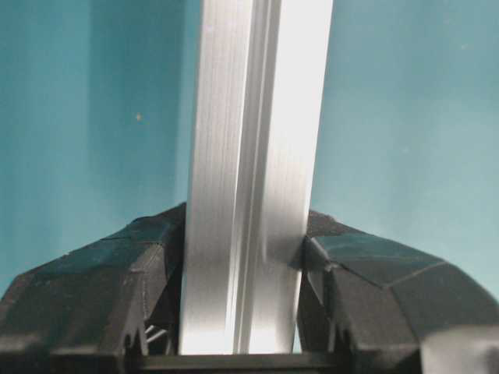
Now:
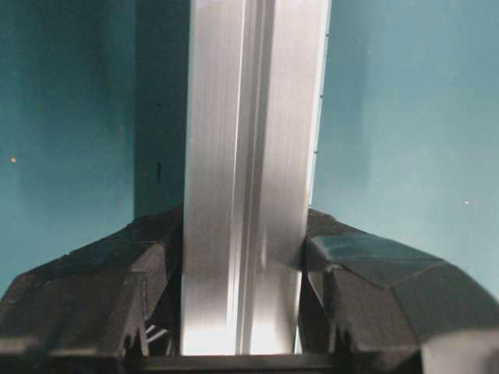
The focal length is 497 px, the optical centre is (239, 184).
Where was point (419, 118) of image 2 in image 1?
[378, 116]
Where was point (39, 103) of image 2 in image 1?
[159, 100]
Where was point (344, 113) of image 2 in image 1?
[334, 112]
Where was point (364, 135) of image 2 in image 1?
[346, 125]
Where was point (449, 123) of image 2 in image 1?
[395, 120]
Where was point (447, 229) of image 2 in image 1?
[394, 183]
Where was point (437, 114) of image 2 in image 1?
[388, 115]
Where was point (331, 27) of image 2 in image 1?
[328, 63]
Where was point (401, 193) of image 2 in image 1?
[367, 160]
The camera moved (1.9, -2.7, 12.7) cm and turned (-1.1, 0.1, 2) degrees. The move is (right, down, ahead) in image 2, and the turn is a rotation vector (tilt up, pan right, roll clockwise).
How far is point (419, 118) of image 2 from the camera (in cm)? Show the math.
Match in image 1: (378, 116)
Lens distortion: small
Corrected for the turn = (378, 116) rotated by (1.1, -0.1, -2) degrees = (375, 101)
Shift in x = 375 − 419 = -44 px
Pixels from centre = 375 − 239 = 136 px
Depth = (focal length × move right − pixels from centre × move ahead) / shift = (497 × 1.9 − 136 × 12.7) / (-44) = (944.3 − 1727.2) / (-44) = -782.9 / (-44) = 17.8 cm
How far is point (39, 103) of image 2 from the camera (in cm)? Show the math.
Match in image 1: (159, 100)
Lens distortion: small
Corrected for the turn = (159, 100) rotated by (1.1, -0.1, -2) degrees = (155, 93)
Shift in x = 155 − 39 = 116 px
Pixels from centre = 155 − 239 = -84 px
Depth = (focal length × move right − pixels from centre × move ahead) / shift = (497 × 1.9 − (-84) × 12.7) / 116 = (944.3 − (-1066.8)) / 116 = 2011.1 / 116 = 17.3 cm
